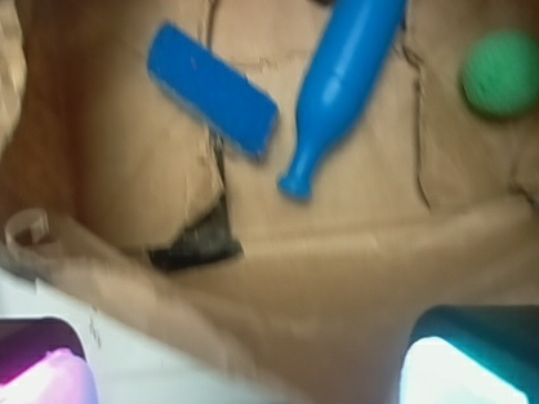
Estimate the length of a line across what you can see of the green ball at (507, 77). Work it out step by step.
Actual span ≈ 4.0 cm
Edge pixels: (507, 31), (507, 116)
Apparent span = 116 − 31 = 85 px
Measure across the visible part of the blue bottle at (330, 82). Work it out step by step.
Actual span ≈ 3.1 cm
Edge pixels: (307, 72), (367, 99)
Apparent span = √((367 − 307)² + (99 − 72)²) = 66 px
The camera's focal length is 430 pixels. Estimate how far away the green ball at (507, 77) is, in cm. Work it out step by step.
Distance = focal length × actual span / apparent span = 430 × 4.0 / 85 = 20.2 cm
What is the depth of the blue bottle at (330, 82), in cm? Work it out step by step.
Distance = focal length × actual span / apparent span = 430 × 3.1 / 66 = 20.2 cm
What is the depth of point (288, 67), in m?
0.225
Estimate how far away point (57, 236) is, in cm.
11.8
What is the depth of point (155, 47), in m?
0.195
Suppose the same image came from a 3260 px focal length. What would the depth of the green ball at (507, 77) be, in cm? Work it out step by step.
Distance = focal length × actual span / apparent span = 3260 × 4.0 / 85 = 153.4 cm
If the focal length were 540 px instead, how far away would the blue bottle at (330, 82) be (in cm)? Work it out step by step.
Distance = focal length × actual span / apparent span = 540 × 3.1 / 66 = 25.4 cm
